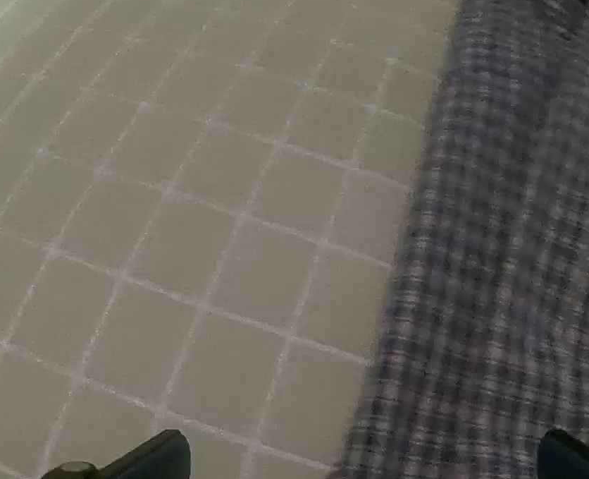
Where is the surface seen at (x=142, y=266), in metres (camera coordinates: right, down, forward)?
(-0.062, 0.010, 0.209)

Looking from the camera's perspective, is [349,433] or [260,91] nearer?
[349,433]

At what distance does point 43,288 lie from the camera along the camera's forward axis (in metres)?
0.20

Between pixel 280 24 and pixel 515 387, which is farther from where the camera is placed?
pixel 280 24

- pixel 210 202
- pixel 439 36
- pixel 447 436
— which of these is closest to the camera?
pixel 447 436

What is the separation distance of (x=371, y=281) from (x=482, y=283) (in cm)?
4.6

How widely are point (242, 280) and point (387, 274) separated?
61 millimetres

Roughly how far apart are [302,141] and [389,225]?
59mm

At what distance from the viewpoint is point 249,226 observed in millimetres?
223

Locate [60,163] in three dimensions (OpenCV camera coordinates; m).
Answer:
(-0.111, -0.038, 0.231)

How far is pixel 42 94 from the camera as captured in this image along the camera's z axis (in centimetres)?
25.2

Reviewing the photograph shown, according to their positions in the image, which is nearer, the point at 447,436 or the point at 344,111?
the point at 447,436

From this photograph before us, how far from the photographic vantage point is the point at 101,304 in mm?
199

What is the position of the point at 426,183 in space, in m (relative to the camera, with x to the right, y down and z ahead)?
(0.057, -0.025, 0.224)

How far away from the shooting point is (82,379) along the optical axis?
0.18 metres

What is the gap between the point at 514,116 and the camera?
24.3cm

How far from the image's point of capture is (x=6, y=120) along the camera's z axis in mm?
242

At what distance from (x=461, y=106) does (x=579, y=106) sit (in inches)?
2.62

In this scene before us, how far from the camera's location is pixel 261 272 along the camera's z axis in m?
0.21

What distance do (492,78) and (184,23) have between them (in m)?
0.18

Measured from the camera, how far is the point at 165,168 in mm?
234

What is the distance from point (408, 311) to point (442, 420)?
0.137 ft

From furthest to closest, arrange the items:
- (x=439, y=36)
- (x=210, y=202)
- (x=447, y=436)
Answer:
(x=439, y=36), (x=210, y=202), (x=447, y=436)
